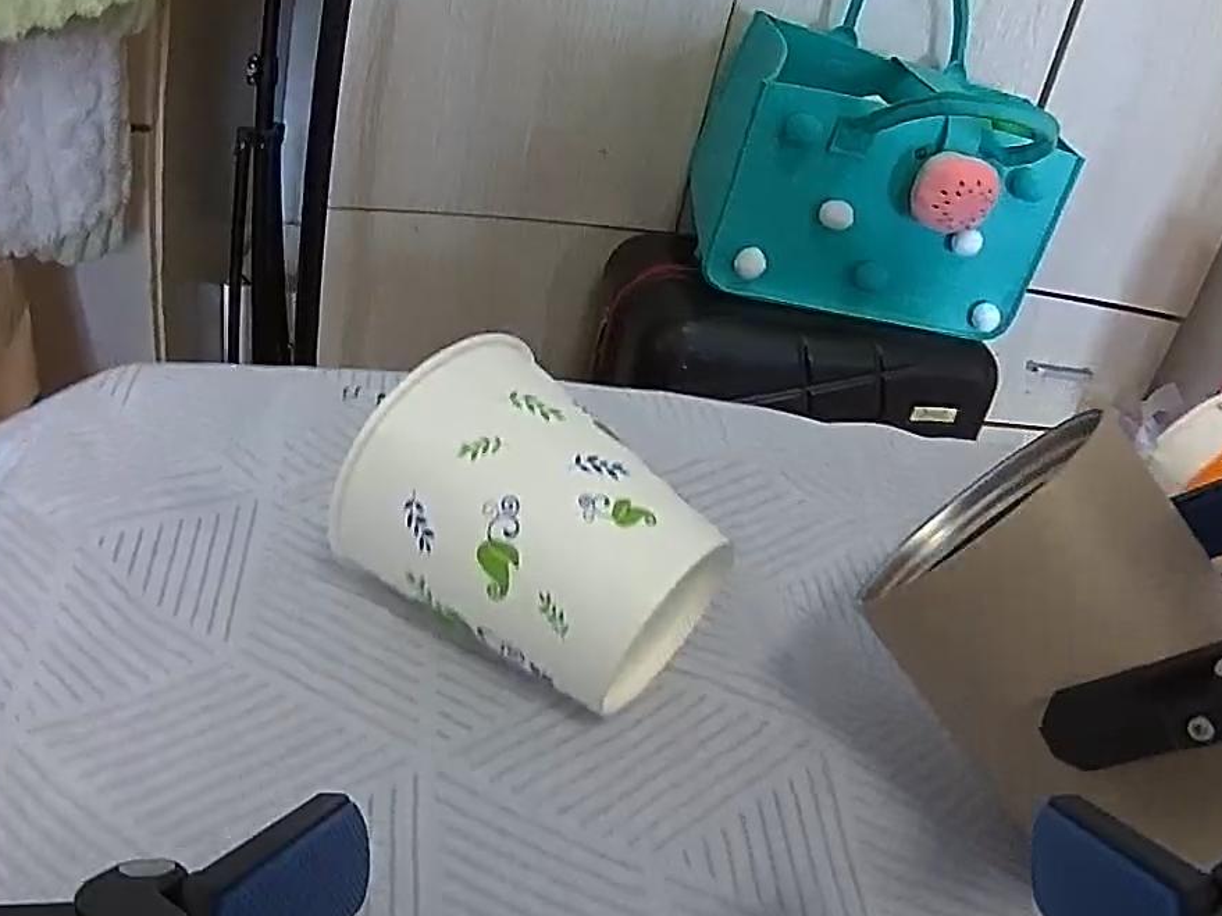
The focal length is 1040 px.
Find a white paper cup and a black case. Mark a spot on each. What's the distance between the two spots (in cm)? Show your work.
White paper cup: pixel (485, 498), depth ≈ 22.7 cm
Black case: pixel (672, 334), depth ≈ 81.8 cm
Difference in the image plane ≈ 17.1 cm
Depth difference = 81.8 - 22.7 = 59.1 cm
Straight-line distance = √(difference in the image plane² + depth difference²) = √(17.1² + 59.1²) = 61.5 cm
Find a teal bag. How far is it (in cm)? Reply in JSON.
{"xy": [857, 184], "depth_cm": 75.9}
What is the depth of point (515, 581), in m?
0.23
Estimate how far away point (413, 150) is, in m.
0.84
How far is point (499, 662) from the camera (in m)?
0.26
